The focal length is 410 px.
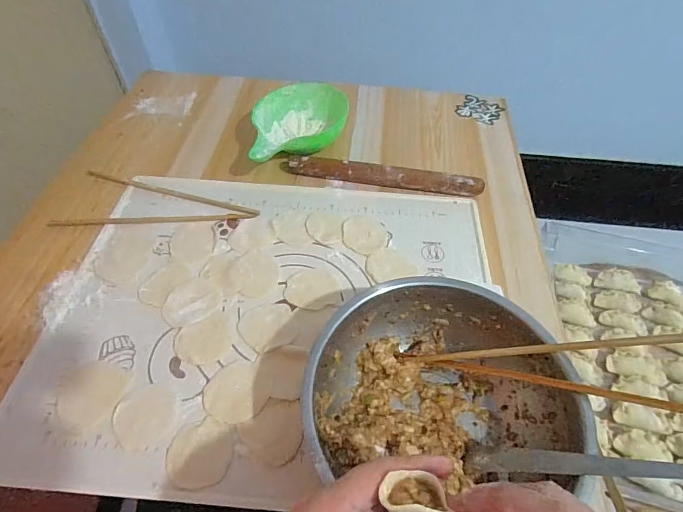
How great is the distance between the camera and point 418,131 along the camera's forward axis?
68.8 centimetres

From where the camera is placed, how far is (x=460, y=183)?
0.577 meters

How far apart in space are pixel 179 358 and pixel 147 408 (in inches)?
2.15

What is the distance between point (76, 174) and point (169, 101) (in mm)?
224

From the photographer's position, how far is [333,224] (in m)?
0.544

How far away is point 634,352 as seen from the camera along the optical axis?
525 mm

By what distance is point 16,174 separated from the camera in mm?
829

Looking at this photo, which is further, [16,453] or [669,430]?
[669,430]

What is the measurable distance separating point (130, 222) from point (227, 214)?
12.6cm

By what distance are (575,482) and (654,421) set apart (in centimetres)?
27.2

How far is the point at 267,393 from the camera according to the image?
1.322ft

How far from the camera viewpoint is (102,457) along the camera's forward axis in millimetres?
369

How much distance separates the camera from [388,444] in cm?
36.0

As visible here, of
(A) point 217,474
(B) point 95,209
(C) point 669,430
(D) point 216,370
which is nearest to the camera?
(A) point 217,474

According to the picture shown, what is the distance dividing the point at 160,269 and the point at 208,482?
0.817 feet

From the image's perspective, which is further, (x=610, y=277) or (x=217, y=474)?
(x=610, y=277)

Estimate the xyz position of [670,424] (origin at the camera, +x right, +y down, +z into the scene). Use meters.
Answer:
(0.387, 0.198, 0.479)

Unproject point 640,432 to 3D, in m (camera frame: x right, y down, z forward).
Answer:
(0.343, 0.202, 0.467)

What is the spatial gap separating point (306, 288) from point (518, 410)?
0.256 metres

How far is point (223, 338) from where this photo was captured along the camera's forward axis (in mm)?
442

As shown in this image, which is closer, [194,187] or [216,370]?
[216,370]

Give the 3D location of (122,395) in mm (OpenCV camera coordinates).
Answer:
(-217, 138, 403)

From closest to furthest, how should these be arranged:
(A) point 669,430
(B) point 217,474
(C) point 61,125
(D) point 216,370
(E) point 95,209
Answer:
(B) point 217,474
(D) point 216,370
(A) point 669,430
(E) point 95,209
(C) point 61,125
